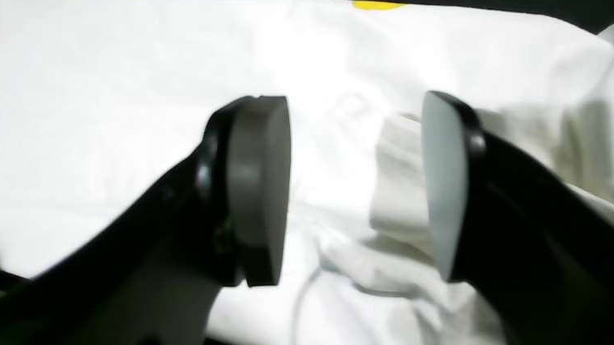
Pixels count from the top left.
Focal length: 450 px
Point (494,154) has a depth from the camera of 77 mm.
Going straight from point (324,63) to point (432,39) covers 63 mm.
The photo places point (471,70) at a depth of 236 mm.
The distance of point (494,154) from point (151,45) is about 259 mm.
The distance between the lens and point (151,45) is 287 mm.
